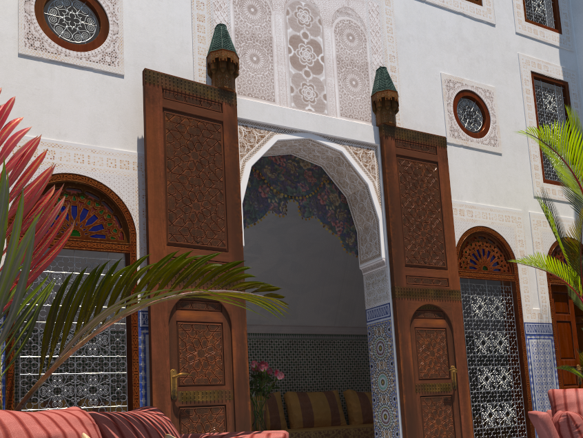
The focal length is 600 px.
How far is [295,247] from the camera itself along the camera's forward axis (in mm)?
6532

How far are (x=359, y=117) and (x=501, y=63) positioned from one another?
5.35 ft

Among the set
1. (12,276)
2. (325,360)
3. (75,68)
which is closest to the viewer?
(12,276)

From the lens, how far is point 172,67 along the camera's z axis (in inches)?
147

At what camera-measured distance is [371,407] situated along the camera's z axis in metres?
6.08

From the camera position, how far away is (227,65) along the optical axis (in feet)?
12.5

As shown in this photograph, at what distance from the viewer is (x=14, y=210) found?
86.8 inches

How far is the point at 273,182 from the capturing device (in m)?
4.16

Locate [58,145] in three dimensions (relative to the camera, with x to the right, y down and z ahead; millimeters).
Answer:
(-1221, -379, 3245)

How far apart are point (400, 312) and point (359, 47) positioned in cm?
188

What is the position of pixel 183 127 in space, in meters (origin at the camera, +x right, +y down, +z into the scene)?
(-0.61, -0.51, 3.54)

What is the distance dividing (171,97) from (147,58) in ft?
1.01

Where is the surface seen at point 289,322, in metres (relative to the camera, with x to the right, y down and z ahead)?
(-0.02, 1.07, 6.22)

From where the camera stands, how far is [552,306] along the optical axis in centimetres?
477

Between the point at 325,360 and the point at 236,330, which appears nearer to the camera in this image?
the point at 236,330

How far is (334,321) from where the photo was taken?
6488mm

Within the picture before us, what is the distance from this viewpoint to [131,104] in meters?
3.53

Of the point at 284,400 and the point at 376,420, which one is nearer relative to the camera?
the point at 376,420

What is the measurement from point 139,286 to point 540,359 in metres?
3.40

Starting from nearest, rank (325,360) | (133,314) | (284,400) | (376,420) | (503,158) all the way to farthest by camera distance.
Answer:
(133,314)
(376,420)
(503,158)
(284,400)
(325,360)

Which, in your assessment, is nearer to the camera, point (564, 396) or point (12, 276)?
point (12, 276)

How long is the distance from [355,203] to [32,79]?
217cm

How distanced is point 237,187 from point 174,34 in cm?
98
